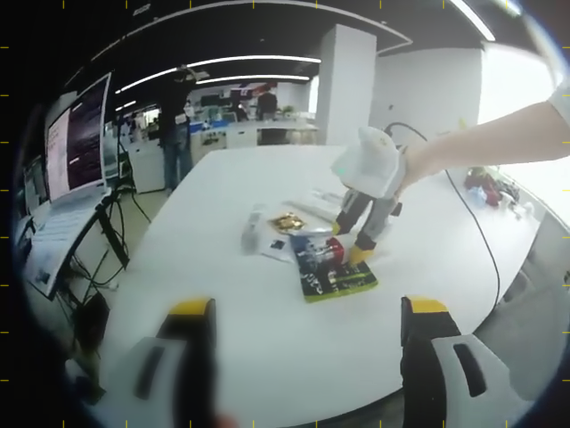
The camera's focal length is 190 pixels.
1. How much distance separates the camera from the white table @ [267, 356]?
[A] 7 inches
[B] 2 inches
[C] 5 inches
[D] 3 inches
A
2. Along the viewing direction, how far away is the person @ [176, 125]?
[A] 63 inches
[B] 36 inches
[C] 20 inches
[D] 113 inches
A
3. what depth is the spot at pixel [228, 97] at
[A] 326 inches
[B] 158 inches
B
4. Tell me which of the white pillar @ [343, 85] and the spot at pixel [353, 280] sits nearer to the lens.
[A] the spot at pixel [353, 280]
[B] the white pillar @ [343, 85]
A
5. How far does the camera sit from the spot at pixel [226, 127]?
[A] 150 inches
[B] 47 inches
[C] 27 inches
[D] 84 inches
D
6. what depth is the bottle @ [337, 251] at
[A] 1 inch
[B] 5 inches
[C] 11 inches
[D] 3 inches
C
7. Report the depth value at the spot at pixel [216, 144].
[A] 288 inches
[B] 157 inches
B
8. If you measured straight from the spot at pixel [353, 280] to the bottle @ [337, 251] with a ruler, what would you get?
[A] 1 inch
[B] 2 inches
B
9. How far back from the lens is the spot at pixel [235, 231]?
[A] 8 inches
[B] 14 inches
B
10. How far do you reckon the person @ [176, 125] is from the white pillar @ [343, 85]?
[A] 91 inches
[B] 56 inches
A
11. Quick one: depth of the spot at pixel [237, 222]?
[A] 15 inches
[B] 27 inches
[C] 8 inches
A
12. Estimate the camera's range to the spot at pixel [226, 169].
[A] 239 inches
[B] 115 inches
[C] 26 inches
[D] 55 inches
C
